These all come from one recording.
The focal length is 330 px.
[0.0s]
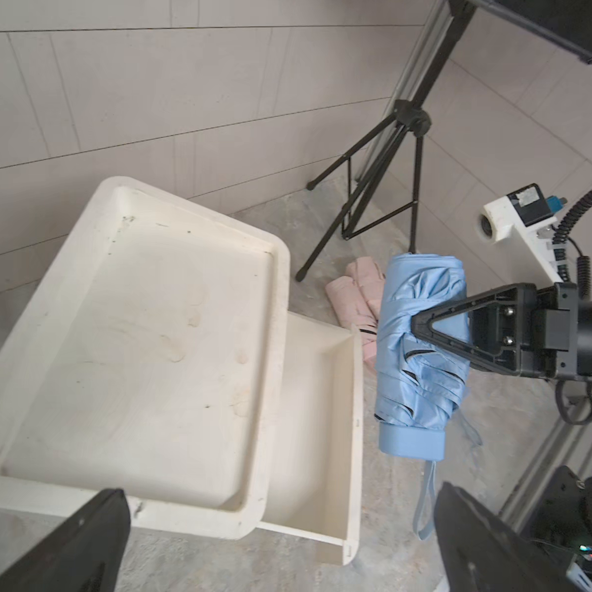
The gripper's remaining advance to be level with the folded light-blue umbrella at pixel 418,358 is 173 mm.
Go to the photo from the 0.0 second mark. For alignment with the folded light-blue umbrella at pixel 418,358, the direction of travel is right.
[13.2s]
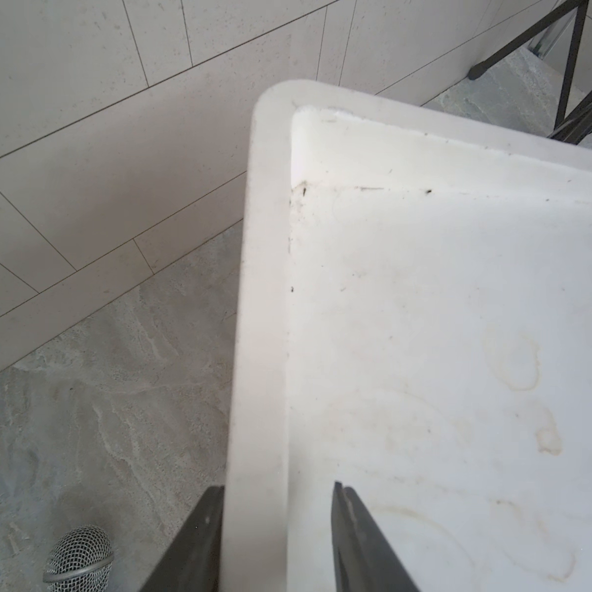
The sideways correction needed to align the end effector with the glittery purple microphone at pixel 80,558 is 157 mm left.
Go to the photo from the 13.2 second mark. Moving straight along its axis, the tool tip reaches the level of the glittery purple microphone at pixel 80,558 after 84 mm.
